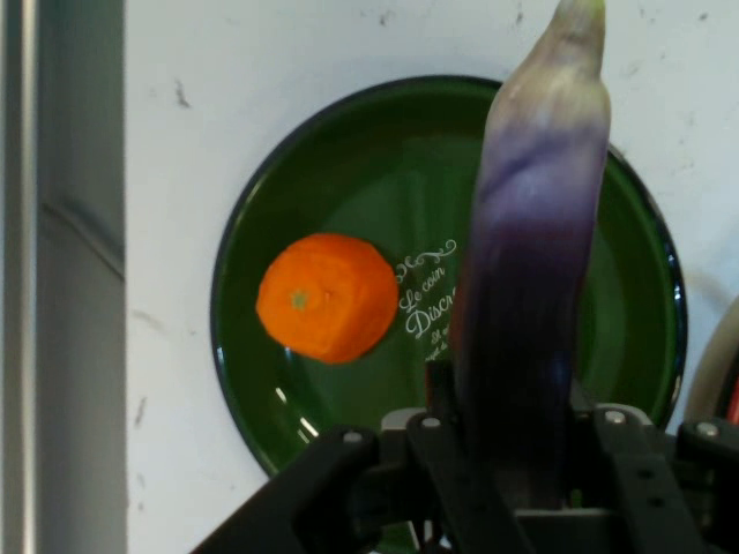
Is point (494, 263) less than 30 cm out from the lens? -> Yes.
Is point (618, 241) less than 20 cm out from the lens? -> No.
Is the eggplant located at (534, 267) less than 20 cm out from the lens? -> Yes.
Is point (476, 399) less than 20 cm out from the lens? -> Yes.
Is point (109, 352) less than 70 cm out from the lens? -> Yes.
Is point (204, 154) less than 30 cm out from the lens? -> No.
